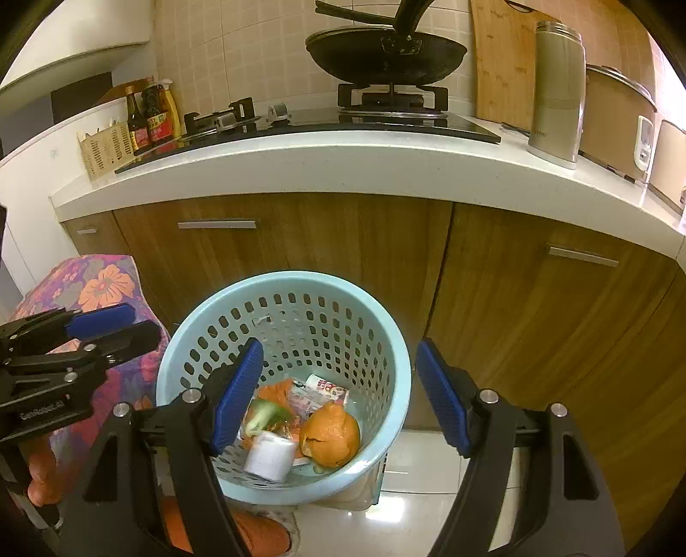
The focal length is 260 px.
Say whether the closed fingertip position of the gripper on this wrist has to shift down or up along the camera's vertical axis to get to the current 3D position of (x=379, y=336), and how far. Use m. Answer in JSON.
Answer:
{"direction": "down", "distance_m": 0.026}

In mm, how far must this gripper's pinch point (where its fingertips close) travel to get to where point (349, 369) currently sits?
287

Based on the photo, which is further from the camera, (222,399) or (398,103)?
(398,103)

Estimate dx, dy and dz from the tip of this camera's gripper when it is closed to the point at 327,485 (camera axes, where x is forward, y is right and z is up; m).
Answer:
(0.026, -0.012, -0.121)

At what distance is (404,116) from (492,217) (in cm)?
24.5

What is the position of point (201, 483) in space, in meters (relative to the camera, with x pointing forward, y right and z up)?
(0.041, -0.032, -0.048)

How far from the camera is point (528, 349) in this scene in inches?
14.50

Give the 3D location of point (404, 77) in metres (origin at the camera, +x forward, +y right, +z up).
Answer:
(0.335, 0.105, 0.333)

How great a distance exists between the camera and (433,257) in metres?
0.30

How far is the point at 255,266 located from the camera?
375 mm

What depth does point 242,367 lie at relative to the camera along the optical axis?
94mm

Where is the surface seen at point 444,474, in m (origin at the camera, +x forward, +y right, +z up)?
(0.579, 0.306, -0.585)

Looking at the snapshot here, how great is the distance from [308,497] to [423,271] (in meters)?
0.27

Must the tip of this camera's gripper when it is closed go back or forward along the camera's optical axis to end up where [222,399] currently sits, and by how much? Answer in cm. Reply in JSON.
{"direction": "back", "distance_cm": 5.5}

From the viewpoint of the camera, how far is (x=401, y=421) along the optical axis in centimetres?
19.2

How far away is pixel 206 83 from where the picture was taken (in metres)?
0.66

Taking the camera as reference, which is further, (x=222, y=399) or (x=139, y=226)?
(x=139, y=226)

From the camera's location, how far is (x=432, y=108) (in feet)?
1.39

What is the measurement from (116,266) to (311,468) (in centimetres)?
42.8

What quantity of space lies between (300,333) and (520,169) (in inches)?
14.08

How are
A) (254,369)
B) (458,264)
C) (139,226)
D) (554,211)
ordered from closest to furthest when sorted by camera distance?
(254,369), (554,211), (458,264), (139,226)

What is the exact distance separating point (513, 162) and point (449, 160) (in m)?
0.07

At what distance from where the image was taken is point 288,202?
0.956 ft

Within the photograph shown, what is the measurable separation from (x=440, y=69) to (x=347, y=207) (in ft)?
1.06

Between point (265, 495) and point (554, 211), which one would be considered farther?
point (554, 211)

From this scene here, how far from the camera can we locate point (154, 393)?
237mm

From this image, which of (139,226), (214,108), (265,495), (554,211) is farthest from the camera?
(214,108)
